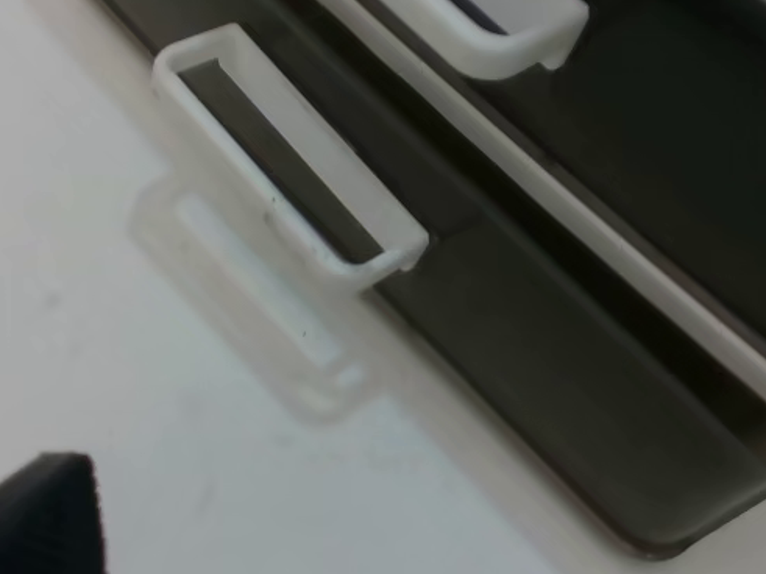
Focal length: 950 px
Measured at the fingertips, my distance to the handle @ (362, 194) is 0.202 m.
